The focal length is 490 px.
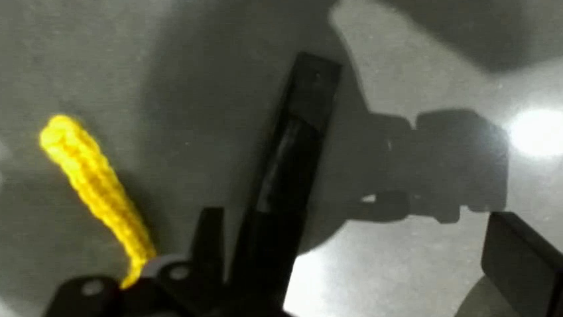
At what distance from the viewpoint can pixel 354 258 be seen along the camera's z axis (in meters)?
0.182

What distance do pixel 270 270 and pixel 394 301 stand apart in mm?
51

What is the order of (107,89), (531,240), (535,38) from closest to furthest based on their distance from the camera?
(531,240)
(107,89)
(535,38)

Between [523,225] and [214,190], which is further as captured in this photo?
[214,190]

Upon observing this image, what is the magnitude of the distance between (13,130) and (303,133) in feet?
0.320

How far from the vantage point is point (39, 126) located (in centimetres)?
16.1

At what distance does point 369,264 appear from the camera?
0.600 feet

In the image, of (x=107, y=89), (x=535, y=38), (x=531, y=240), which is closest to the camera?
(x=531, y=240)

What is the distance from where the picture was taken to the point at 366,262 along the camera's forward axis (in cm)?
18.3

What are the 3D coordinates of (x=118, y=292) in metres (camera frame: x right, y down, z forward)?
(-0.036, 0.029, 0.104)

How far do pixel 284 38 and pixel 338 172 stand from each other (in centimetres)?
5.1

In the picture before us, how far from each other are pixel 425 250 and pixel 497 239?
35 millimetres

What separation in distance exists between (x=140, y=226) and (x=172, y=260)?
0.174 ft

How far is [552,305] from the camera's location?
0.127m

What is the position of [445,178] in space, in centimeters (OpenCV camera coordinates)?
(6.1, 0.8, 18.4)

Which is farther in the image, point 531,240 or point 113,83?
point 113,83

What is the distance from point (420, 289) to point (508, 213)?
0.050 metres

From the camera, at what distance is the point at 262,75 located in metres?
0.171

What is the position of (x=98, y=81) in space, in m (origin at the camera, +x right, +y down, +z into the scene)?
(-0.061, -0.026, 0.162)

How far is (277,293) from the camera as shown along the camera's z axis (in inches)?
6.89

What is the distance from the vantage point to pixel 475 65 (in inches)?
7.12

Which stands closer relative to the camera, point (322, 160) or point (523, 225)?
point (523, 225)

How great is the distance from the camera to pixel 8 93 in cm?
15.8
